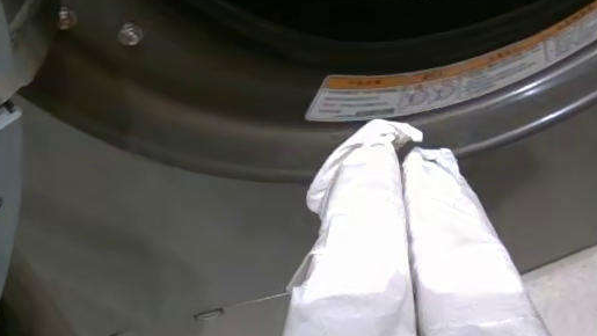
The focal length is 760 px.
Operator: From the camera, how far is the spot at 496,19? Measure in m. Leave out the unit.
Robot: 0.504
Operator: Please report the distance between the lens and the spot at 230,52. Measure in m. Leave out the unit.
Robot: 0.448
Operator: Checking: how far is the spot at 220,106 from my camera right now? Measure in m. Leave out the unit.
Robot: 0.473
Operator: Need to know the nearer one: the spot at 64,163 or the spot at 511,48.
Robot: spot at 64,163
